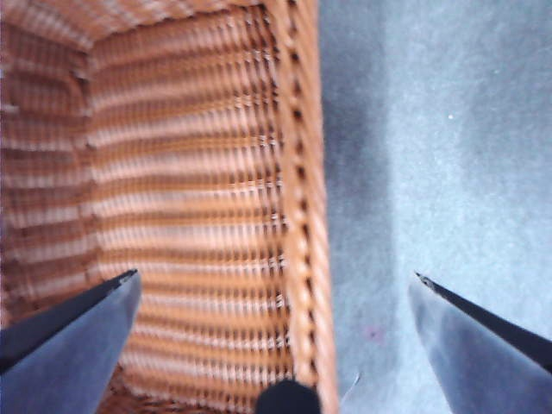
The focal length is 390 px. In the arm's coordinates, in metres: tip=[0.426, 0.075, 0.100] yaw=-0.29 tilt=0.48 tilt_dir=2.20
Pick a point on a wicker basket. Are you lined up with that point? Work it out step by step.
Wicker basket: at (161, 120)
Going straight down, the gripper lands at: (302, 267)
Error right in the picture ≈ -0.099 m
Error up in the picture ≈ 0.065 m
Picture right, in the arm's axes = (cos(yaw), sin(yaw)) = (cos(-0.29), sin(-0.29)) = (0.958, -0.286)
Picture up, in the arm's axes = (-sin(yaw), cos(yaw)) = (0.286, 0.958)
Move = error right × picture right + error up × picture up = -0.099 × (0.958, -0.286) + 0.065 × (0.286, 0.958) = (-0.076, 0.091) m
Goal = tip + move = (0.426, 0.075) + (-0.076, 0.091) = (0.350, 0.166) m
Length of the move = √((-0.076)² + 0.091²) = 0.119 m
Lined up (within 0.02 m)? 0.119 ≥ 0.02, so no
